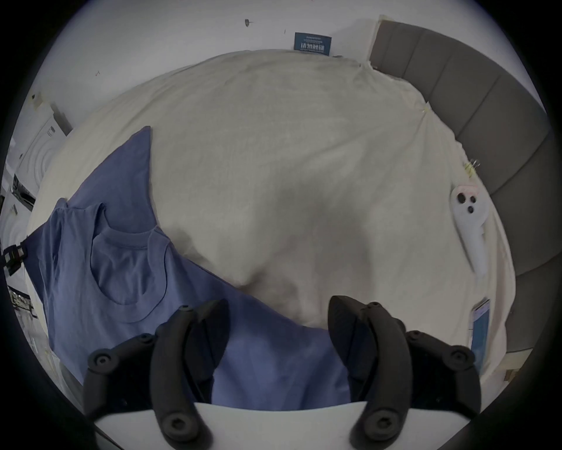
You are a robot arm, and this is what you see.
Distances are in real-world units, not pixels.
[INFO] Euclidean the spot at (262, 289)–the spot at (321, 359): 0.07 m
[INFO] depth at the spot at (205, 290): 0.12 m
[INFO] closer to viewer the spot at (262, 289) vs the spot at (372, 147): the spot at (262, 289)
[INFO] Euclidean distance the spot at (205, 290) to the spot at (419, 217): 0.22 m
